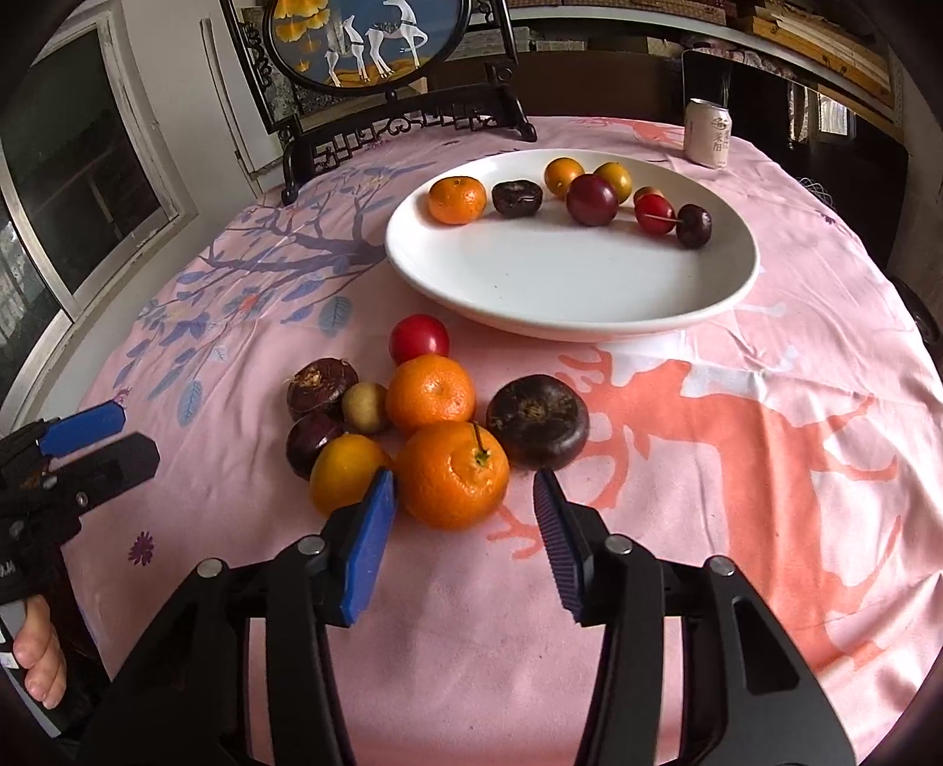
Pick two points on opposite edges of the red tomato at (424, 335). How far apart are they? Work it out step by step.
Real size ≈ 2.9 cm
Endpoints: (389, 343), (447, 331)
Size in the image = √((447 - 389)² + (343 - 331)²) = 59 px
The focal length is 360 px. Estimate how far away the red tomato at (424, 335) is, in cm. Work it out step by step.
Depth = focal length · real size / size in the image = 360 · 2.9 / 59 = 17.7 cm
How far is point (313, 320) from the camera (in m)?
0.234
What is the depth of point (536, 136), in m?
0.430
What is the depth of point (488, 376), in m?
0.178
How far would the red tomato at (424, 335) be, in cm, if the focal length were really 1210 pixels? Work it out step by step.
Depth = focal length · real size / size in the image = 1210 · 2.9 / 59 = 59.5 cm
